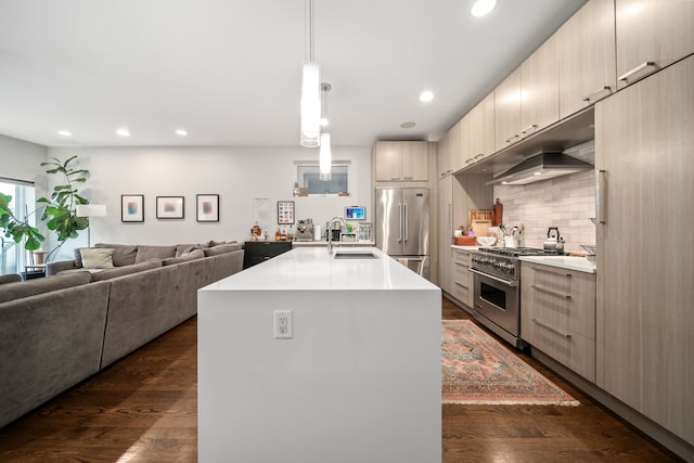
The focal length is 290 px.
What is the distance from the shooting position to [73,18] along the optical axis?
222cm

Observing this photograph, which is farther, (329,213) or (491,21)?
(329,213)

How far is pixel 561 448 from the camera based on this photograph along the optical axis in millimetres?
1475

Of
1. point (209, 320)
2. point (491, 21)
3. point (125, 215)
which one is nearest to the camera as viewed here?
point (209, 320)

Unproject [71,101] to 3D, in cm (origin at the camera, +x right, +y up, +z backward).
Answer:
(-352, 166, -367)

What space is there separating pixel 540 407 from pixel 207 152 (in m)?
6.21

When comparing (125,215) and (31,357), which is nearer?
(31,357)

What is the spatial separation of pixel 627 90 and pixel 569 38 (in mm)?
680

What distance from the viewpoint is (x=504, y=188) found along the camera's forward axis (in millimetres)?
3979

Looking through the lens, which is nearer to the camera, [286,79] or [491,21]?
[491,21]

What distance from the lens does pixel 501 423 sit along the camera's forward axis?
1.66 meters

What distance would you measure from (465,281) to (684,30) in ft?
9.29

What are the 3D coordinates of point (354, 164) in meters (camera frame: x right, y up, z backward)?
(0.14, 1.33, -5.68)

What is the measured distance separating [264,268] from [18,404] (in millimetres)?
1564

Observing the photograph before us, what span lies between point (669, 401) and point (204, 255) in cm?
435

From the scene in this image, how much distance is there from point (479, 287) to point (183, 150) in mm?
5801

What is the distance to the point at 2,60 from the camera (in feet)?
9.07

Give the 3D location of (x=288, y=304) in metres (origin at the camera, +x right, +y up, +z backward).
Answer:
(-0.23, -0.29, -1.15)

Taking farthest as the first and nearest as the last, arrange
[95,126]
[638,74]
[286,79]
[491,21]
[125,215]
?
[125,215]
[95,126]
[286,79]
[491,21]
[638,74]

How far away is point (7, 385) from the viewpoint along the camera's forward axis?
5.11 feet

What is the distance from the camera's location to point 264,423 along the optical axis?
1149 mm

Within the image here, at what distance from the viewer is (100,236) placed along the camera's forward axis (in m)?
5.71

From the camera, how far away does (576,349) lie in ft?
6.37
